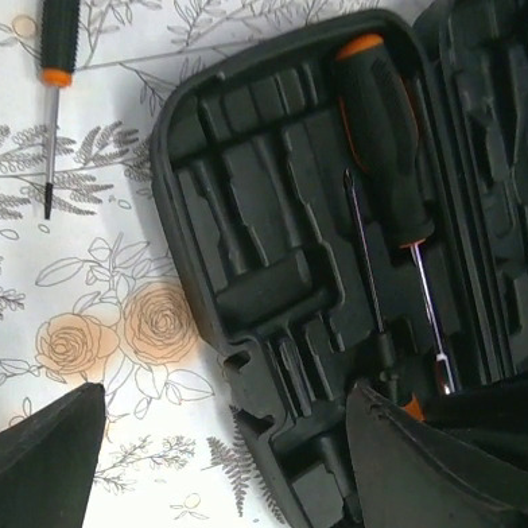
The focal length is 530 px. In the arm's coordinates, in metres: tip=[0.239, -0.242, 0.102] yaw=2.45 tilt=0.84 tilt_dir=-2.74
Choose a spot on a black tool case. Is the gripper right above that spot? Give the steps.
Black tool case: at (516, 84)
Spot straight below the gripper: (129, 342)
Gap right in the image ~ 0.211 m
Gap up in the image ~ 0.132 m
Image right, in the arm's axes = (cos(yaw), sin(yaw)) = (cos(2.45), sin(2.45)) = (-0.770, 0.638)
Image up, in the arm's axes = (-sin(yaw), cos(yaw)) = (-0.638, -0.770)
Move = gap right * image right + gap up * image up = 0.211 * (-0.770, 0.638) + 0.132 * (-0.638, -0.770) = (-0.247, 0.033) m
New position = tip + move = (0.239, -0.242) + (-0.247, 0.033) = (-0.008, -0.209) m
Distance to move = sqrt((-0.247)**2 + 0.033**2) = 0.249 m
Lined up (within 0.02 m)? 0.249 >= 0.02, so no
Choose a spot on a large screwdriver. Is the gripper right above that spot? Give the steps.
Large screwdriver: at (377, 115)
Spot straight below the gripper: (129, 342)
Gap right in the image ~ 0.105 m
Gap up in the image ~ 0.101 m
Image right, in the arm's axes = (cos(yaw), sin(yaw)) = (cos(2.45), sin(2.45)) = (-0.770, 0.638)
Image up, in the arm's axes = (-sin(yaw), cos(yaw)) = (-0.638, -0.770)
Move = gap right * image right + gap up * image up = 0.105 * (-0.770, 0.638) + 0.101 * (-0.638, -0.770) = (-0.145, -0.011) m
New position = tip + move = (0.239, -0.242) + (-0.145, -0.011) = (0.094, -0.253) m
Distance to move = sqrt((-0.145)**2 + (-0.011)**2) = 0.145 m
Lined up (within 0.02 m)? 0.145 >= 0.02, so no
